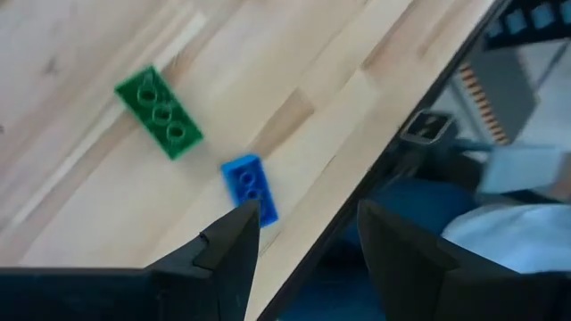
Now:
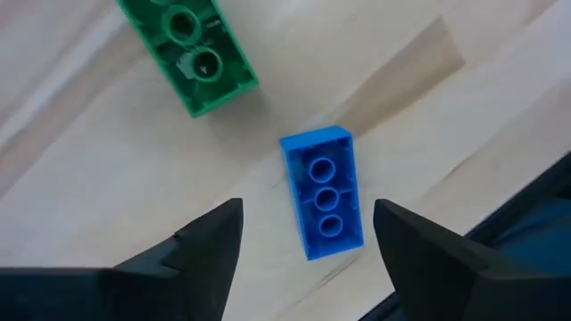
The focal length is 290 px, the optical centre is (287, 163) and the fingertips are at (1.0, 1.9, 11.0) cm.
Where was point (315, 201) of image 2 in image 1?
[247, 198]
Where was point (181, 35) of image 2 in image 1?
[163, 120]
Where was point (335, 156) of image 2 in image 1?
[252, 170]
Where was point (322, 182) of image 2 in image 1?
[248, 186]
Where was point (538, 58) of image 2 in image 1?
[352, 102]
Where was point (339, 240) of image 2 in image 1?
[264, 219]
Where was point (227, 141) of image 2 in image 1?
[189, 171]
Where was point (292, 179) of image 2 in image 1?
[231, 187]
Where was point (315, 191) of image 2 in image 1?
[245, 192]
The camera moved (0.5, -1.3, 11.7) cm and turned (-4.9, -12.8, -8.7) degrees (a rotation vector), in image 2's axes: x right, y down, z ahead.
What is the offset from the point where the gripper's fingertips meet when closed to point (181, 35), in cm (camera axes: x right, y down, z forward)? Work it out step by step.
Match in image 1: (163, 120)
Lens distortion: small
Corrected for the turn = (163, 120) rotated by (4.9, 12.8, 8.7) degrees = (242, 85)
Shift in x = 242 - 181 = 61 px
Pixels from centre = 242 - 287 = -45 px
Depth = (focal length * move right - pixels from centre * move ahead) / shift = (290 * 0.5 - (-45) * 11.7) / 61 = (145 - (-526.5)) / 61 = 671.5 / 61 = 11.0 cm
Right of the camera = (x - centre x) * depth / focal length = (181 - 287) * 11.0 / 290 = -4.0 cm
Down from the camera = (y - centre y) * depth / focal length = (35 - 163) * 11.0 / 290 = -4.9 cm
From the fingertips = (right, down, depth) - fingertips = (-4.0, -4.9, 11.0) - (1.0, 1.9, 11.0) = (-5.0, -6.8, 0.0) cm
Would closing now pinch that exact spot? no
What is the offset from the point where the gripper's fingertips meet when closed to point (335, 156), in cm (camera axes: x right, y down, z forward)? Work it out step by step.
Match in image 1: (252, 170)
Lens distortion: small, but the point shifts too little to triangulate reliably
Depth: about 14.4 cm
Right of the camera = (x - centre x) * depth / focal length = (335 - 287) * 14.4 / 290 = 2.4 cm
Down from the camera = (y - centre y) * depth / focal length = (156 - 163) * 14.4 / 290 = -0.3 cm
From the fingertips = (right, down, depth) - fingertips = (2.4, -0.3, 14.4) - (1.0, 1.9, 11.0) = (1.4, -2.2, 3.4) cm
Would closing now pinch that exact spot? no
